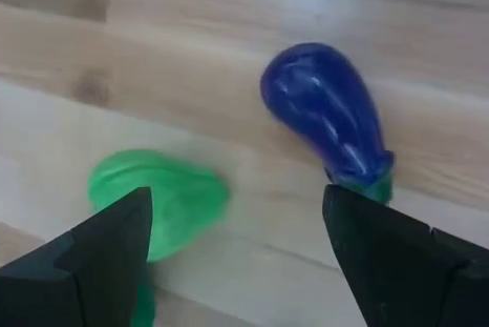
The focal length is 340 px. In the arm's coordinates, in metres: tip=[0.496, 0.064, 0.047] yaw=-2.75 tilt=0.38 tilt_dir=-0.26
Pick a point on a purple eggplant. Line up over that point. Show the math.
Purple eggplant: at (328, 115)
Where the gripper would land: (263, 164)
Offset right in the picture ≈ 0.027 m
Offset up in the picture ≈ 0.024 m
Picture right, in the arm's axes = (cos(yaw), sin(yaw)) = (cos(-2.75), sin(-2.75)) = (-0.924, -0.382)
Picture up, in the arm's axes = (-sin(yaw), cos(yaw)) = (0.382, -0.924)
Move = offset right × picture right + offset up × picture up = 0.027 × (-0.924, -0.382) + 0.024 × (0.382, -0.924) = (-0.016, -0.032) m
Goal = tip + move = (0.496, 0.064) + (-0.016, -0.032) = (0.480, 0.032) m
Length of the move = √((-0.016)² + (-0.032)²) = 0.036 m
Lined up before the move (within 0.02 m)? 0.036 ≥ 0.02, so no
